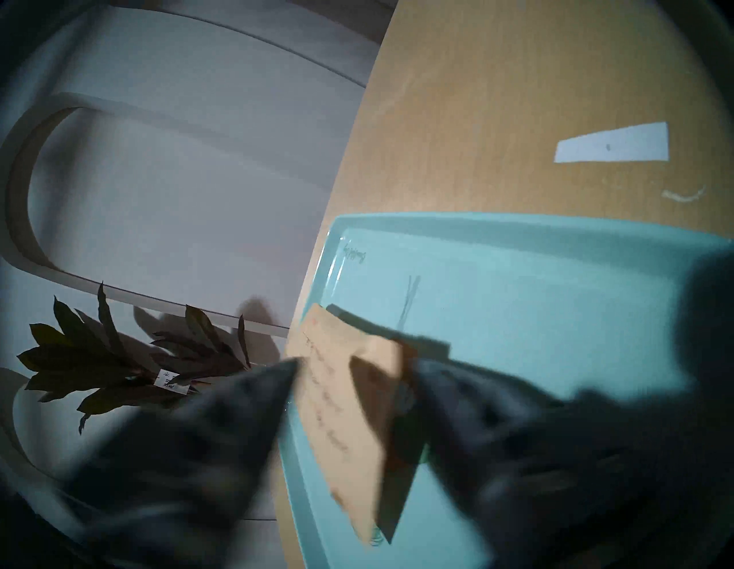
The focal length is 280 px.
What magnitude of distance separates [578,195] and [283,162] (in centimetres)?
139.2

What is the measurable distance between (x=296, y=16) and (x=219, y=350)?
1787mm

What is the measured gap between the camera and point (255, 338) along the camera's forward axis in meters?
1.27

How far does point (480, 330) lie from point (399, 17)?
0.48 m

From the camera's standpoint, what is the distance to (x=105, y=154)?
3.458ft

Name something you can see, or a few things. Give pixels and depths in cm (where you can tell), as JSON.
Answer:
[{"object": "envelope", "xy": [337, 416]}, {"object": "tray", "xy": [516, 286], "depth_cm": 10.2}]

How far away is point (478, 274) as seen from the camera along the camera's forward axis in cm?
12.1

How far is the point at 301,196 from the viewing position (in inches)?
56.51

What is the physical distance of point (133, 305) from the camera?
1.04 m

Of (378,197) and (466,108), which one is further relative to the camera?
(378,197)

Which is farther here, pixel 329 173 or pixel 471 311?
pixel 329 173

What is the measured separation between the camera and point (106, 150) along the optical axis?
105.3 cm

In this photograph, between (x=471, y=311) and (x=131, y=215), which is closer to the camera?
(x=471, y=311)

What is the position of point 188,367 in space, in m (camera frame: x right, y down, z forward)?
(-0.686, 0.335, 1.032)

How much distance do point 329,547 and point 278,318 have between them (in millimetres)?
1379

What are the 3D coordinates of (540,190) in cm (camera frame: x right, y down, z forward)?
(7.3, -3.8, 10.6)

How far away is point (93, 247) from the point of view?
42.99 inches

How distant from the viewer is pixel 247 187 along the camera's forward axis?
4.362 feet
